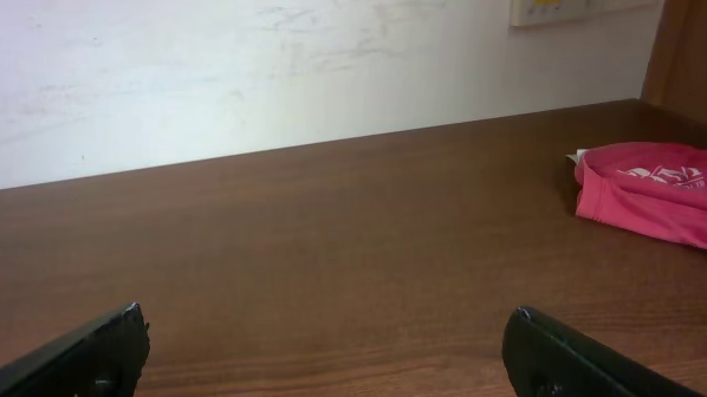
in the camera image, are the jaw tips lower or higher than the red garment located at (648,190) lower
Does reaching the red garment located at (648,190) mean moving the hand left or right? right
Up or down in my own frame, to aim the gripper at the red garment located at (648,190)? down
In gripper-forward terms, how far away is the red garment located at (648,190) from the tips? approximately 27.2 cm
